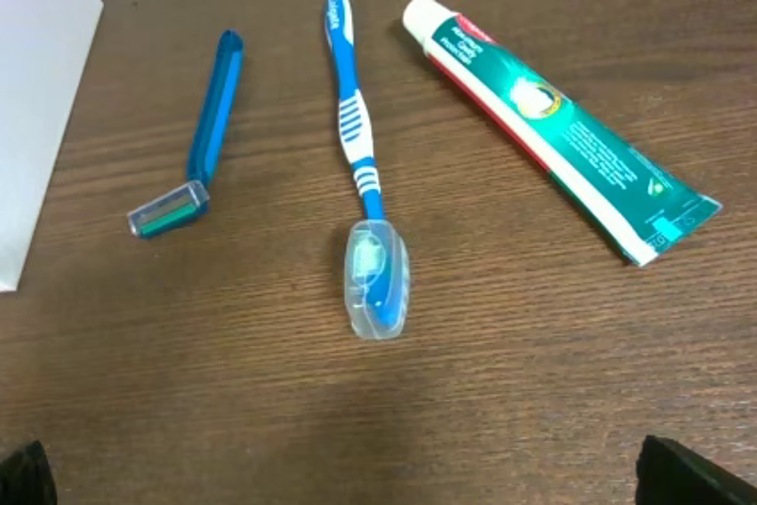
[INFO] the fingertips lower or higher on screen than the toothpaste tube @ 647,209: lower
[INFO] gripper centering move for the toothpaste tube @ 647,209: 0.104 metres right; 0.008 metres up
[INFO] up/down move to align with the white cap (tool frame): 0.065 metres up
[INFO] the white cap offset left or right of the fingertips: 0.039 metres right
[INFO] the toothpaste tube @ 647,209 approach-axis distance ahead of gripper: 0.110 metres
